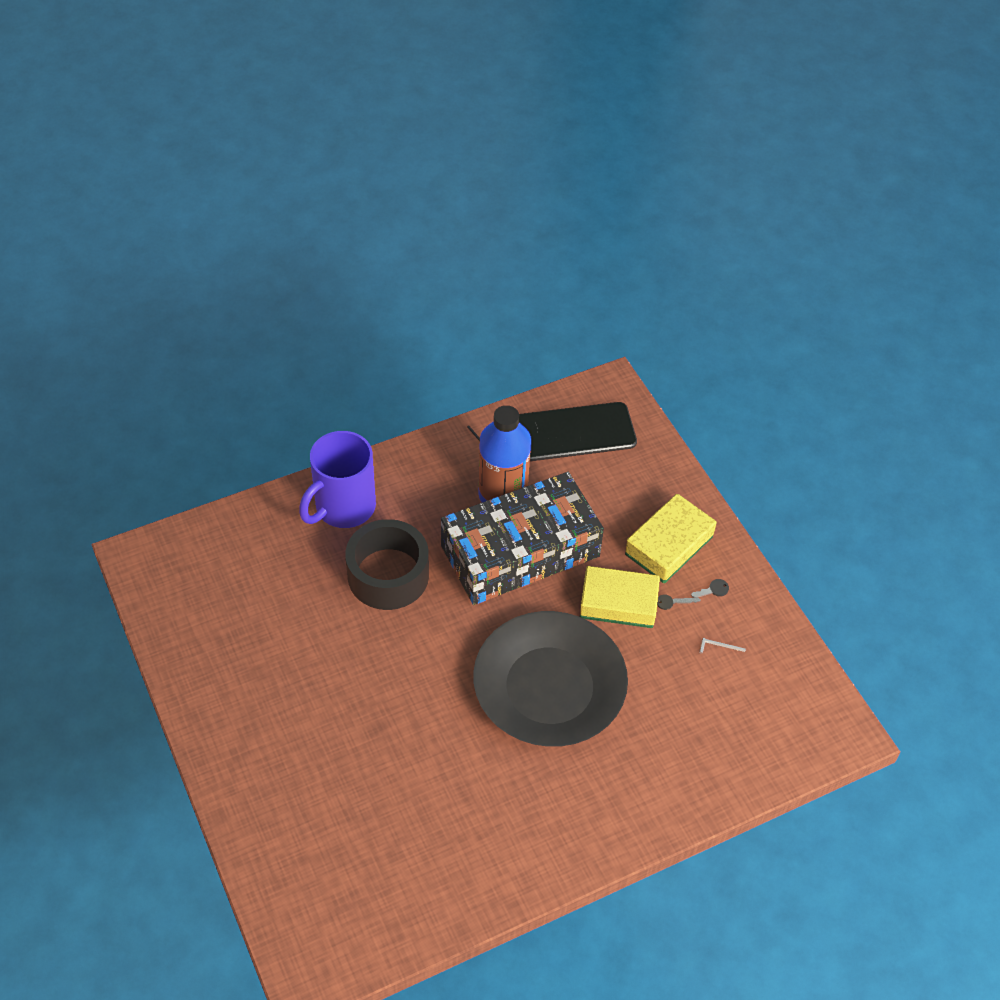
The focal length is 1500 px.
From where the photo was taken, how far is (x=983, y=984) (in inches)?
89.54

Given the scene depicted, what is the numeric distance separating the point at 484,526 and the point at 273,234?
5.254ft

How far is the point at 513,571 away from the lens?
1.763 m

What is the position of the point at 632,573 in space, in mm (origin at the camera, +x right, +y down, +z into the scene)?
(157, 87, 1779)

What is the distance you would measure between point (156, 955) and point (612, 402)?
1097 mm

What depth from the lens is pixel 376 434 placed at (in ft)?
9.430

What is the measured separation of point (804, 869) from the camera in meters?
2.376

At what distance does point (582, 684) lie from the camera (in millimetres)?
1719

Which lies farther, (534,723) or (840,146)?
(840,146)

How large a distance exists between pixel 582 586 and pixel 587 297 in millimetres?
1403

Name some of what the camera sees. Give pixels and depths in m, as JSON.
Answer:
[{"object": "sponge", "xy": [670, 538], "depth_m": 1.807}, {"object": "mug", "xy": [340, 494], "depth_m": 1.789}]

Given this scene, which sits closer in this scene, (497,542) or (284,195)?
(497,542)

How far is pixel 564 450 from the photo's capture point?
6.283 ft

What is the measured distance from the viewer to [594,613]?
176.2 cm

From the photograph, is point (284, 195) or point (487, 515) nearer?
point (487, 515)

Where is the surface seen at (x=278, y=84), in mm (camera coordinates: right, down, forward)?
(-514, -965, 3481)

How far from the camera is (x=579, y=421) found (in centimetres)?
194.4

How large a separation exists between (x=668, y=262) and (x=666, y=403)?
39.0 cm
